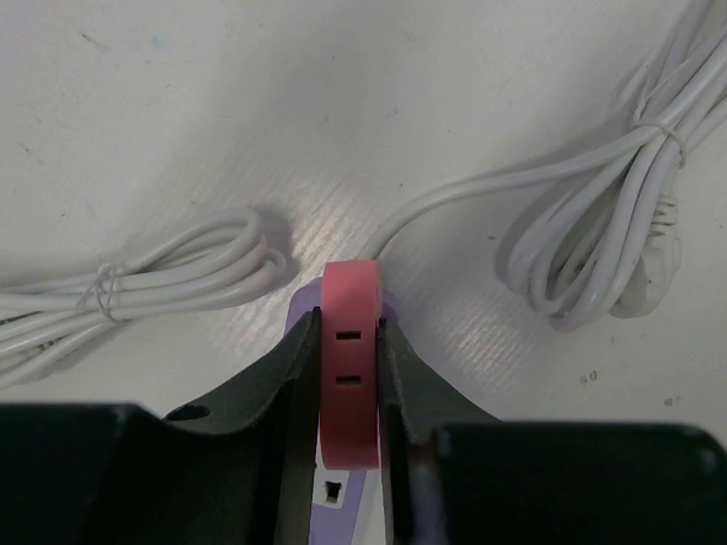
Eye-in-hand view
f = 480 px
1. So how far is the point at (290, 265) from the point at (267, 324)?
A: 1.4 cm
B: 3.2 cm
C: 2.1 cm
B
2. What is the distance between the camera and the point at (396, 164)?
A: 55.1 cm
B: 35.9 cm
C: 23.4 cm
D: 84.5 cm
C
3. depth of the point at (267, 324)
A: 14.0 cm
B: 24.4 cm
B
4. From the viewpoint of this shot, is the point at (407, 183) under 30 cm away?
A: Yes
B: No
A
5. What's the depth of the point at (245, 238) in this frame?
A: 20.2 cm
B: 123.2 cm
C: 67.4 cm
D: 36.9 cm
A
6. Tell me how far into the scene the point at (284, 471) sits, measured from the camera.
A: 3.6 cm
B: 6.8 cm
B
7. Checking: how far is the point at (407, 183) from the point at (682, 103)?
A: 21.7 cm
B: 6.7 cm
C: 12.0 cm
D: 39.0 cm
C
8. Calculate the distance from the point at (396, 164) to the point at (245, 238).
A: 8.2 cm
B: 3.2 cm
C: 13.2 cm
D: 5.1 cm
A
